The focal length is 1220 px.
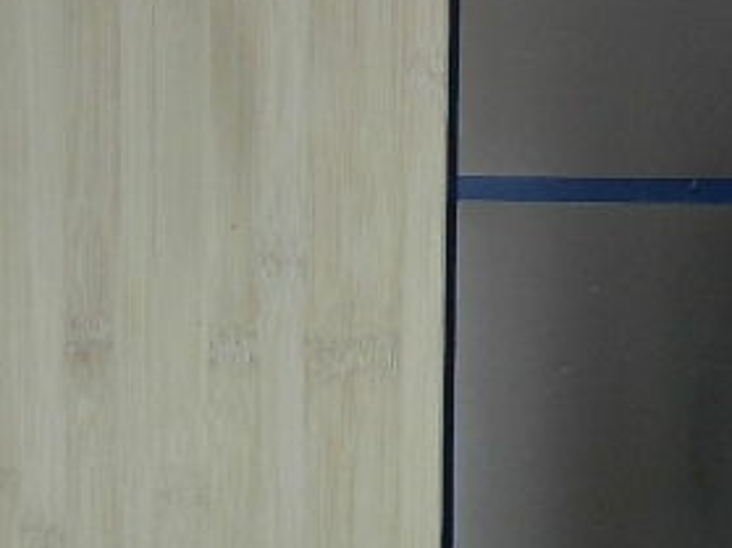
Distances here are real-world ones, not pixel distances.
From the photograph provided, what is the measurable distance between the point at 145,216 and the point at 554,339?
6.73 inches

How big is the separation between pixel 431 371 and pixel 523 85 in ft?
0.397

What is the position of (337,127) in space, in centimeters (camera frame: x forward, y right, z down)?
(48.9, -1.1, -5.8)

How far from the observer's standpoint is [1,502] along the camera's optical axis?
51.7 cm

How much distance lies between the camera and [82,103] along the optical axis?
0.502 m

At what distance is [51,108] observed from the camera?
1.653 ft

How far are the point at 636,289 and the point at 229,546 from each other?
19.7cm

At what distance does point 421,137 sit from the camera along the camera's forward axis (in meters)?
0.485

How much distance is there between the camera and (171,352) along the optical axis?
1.650 ft

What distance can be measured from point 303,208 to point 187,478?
0.393 feet

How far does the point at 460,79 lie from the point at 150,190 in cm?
13.0

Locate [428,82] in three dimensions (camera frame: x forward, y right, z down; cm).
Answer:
(48.3, 2.5, -7.5)

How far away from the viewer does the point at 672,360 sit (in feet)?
1.605

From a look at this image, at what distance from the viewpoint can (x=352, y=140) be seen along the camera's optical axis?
48.8cm

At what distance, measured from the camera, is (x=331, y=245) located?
49.2 centimetres

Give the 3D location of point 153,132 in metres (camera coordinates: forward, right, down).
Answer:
(0.499, -0.083, -0.056)

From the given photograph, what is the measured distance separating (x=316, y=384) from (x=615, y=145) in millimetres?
155

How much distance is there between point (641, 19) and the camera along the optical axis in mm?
481
